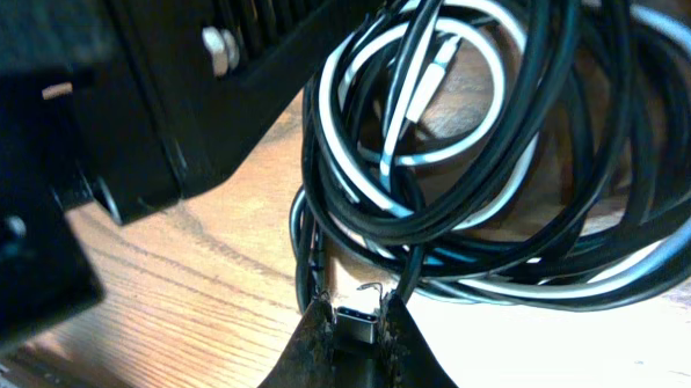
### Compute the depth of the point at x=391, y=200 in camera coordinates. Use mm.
120

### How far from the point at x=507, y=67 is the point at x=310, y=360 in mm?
93

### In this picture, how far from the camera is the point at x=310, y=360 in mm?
63

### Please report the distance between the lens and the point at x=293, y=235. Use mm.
156

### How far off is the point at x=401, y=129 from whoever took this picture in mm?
119

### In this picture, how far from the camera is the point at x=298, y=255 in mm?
155

